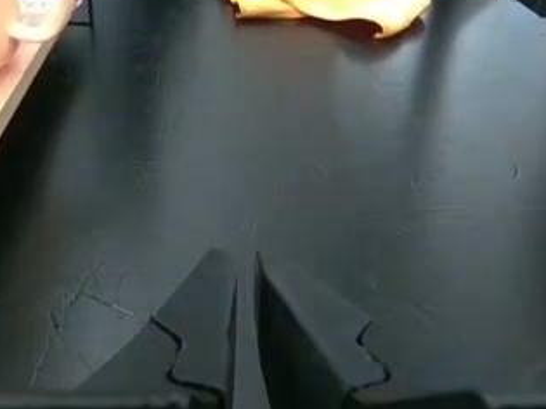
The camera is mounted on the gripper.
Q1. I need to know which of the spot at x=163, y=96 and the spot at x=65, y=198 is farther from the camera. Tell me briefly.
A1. It would be the spot at x=163, y=96.

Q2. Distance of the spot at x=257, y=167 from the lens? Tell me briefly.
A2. The spot at x=257, y=167 sits about 335 mm away.

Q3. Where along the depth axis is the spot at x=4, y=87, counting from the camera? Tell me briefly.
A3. 259 mm, roughly.

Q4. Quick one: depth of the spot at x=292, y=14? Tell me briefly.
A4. 535 mm from the camera.

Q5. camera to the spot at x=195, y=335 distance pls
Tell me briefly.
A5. About 72 mm from the camera.

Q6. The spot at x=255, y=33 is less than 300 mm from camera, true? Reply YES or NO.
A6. NO

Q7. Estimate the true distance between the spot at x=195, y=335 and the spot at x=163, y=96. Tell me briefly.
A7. I get 338 mm.

